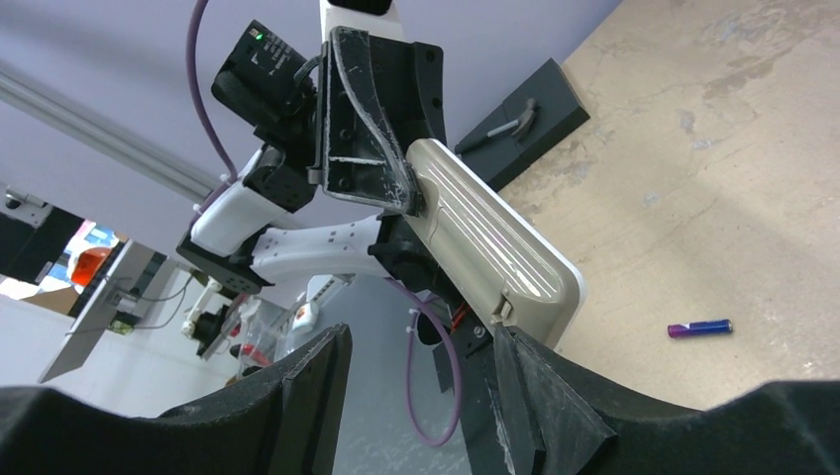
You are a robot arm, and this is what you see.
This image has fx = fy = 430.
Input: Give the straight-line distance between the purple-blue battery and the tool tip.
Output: ~27.7 centimeters
